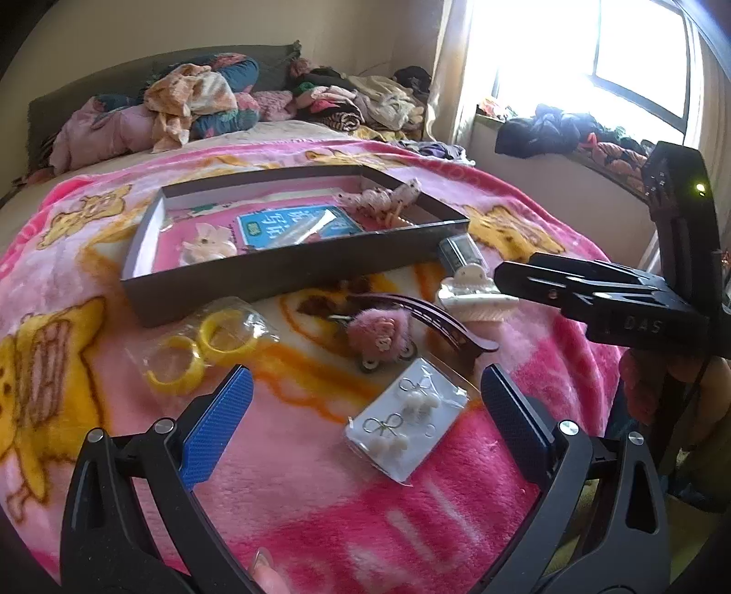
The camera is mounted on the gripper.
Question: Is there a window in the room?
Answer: Yes, there is a bright window at the upper right.

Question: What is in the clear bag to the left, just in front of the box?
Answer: It holds two yellow ring-shaped bands.

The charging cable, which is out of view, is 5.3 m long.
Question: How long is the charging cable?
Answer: 5.3 m long

Question: Compute the depth of the dark shallow box seen at x=283, y=270 in camera coordinates. (in centimetres) Number only.
Answer: 18.3

Question: From the camera's point of view, how much farther is the spot at x=364, y=225 than the maroon hair clip seen at x=439, y=320, in centimetres? Number only.
Answer: 12.9

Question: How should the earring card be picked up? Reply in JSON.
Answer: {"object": "earring card", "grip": "hold by the card's edges", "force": "gentle", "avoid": "pulling on the earrings"}

